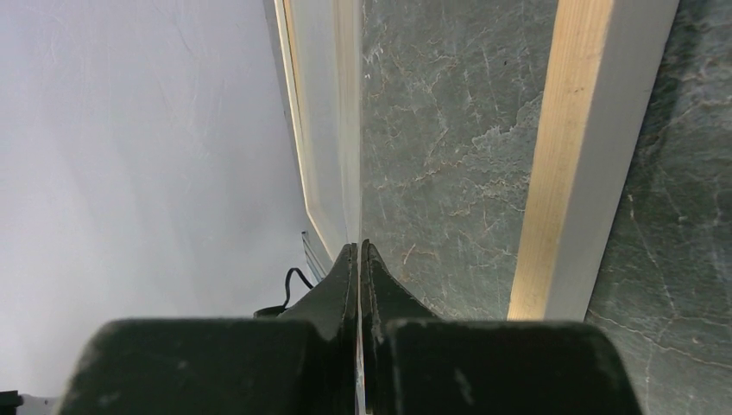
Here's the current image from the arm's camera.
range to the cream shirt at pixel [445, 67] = Not found
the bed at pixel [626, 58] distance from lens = Not in frame
